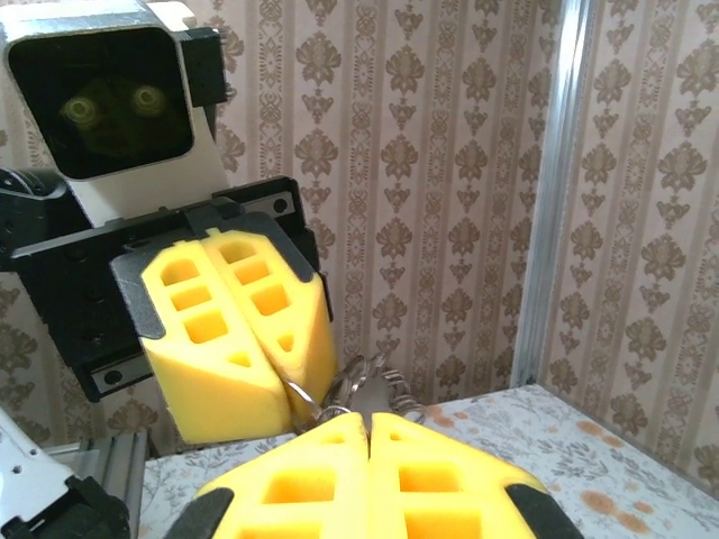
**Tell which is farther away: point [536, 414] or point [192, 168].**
Point [536, 414].

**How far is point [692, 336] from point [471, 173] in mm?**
About 422mm, straight-line.

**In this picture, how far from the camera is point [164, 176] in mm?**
Close to 151mm.

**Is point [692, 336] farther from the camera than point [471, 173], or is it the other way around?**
Point [471, 173] is deeper.

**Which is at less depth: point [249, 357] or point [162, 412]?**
Point [249, 357] sits closer.

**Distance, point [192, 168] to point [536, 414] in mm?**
That's roughly 764mm.

